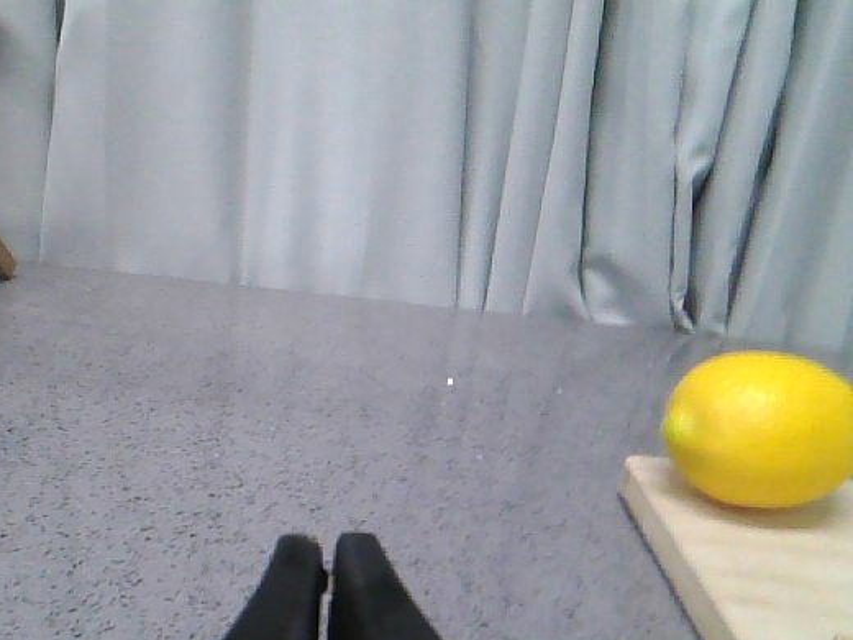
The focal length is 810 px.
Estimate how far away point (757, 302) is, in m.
0.686
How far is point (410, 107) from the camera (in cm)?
65.5
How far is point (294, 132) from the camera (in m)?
0.692
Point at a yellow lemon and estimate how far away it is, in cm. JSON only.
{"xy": [760, 427], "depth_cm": 32.0}
